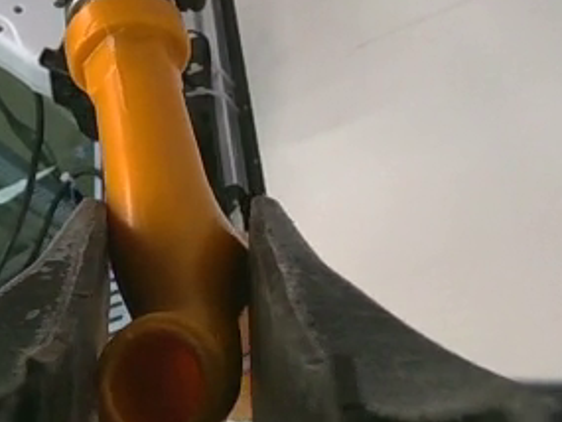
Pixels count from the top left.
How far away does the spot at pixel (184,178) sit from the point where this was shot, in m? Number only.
0.14
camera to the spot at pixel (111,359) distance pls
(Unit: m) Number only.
0.11
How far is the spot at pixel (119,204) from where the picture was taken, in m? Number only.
0.14
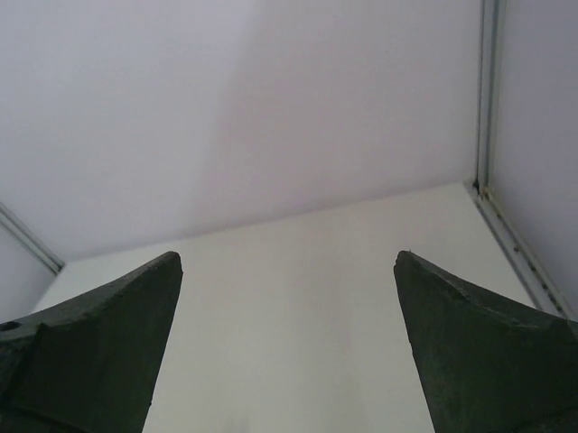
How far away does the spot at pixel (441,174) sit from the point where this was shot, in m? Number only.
0.82
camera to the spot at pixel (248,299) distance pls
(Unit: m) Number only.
0.72
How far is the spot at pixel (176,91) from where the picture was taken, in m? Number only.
0.71
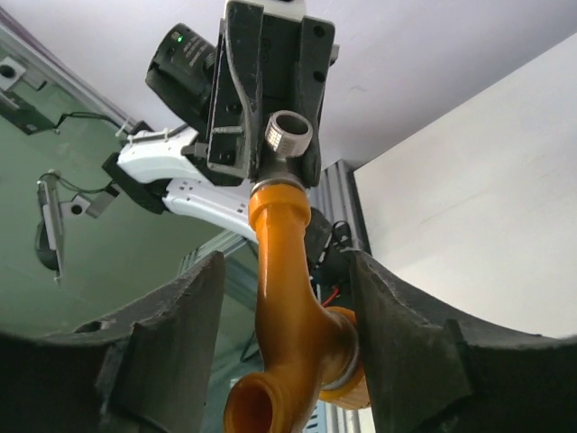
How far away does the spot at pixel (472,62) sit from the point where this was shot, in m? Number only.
0.67
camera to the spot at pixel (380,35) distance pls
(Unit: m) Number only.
0.64
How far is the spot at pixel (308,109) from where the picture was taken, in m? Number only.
0.18
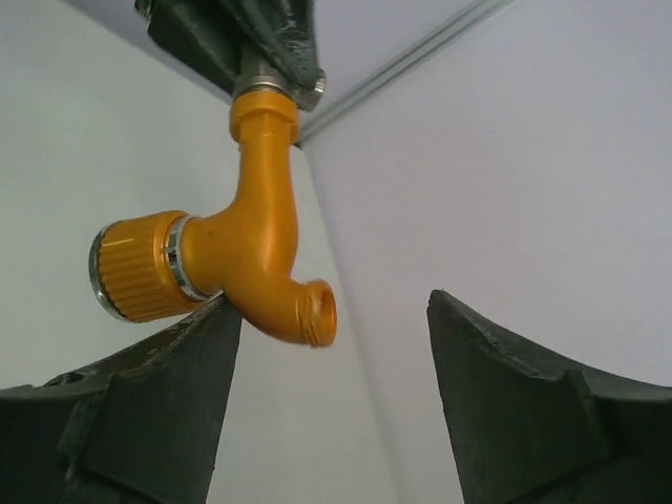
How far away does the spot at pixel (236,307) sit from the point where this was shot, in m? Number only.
0.14
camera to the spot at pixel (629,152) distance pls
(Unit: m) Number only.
0.63
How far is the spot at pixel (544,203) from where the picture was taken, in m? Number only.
0.69
